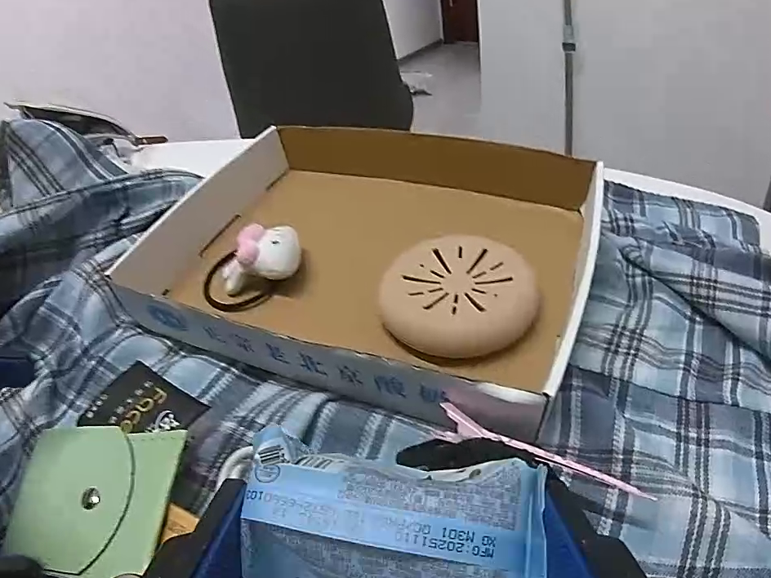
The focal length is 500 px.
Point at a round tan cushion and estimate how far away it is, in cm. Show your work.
Pixel: (456, 303)
Edges: (377, 297), (541, 297)
Size in pixels = 541 − 377 = 164 px
Physical size ≈ 8.0 cm
Distance = focal length × physical size / size in pixels = 500 × 8.0 / 164 = 24.4 cm
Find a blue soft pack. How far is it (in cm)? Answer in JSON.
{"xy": [391, 531], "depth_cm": 10.2}
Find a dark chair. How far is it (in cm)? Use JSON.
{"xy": [309, 50], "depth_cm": 90.5}
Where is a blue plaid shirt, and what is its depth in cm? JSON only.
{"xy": [759, 401], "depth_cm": 19.7}
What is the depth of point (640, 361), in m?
0.23
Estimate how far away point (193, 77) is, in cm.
178.7
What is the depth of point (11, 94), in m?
1.11
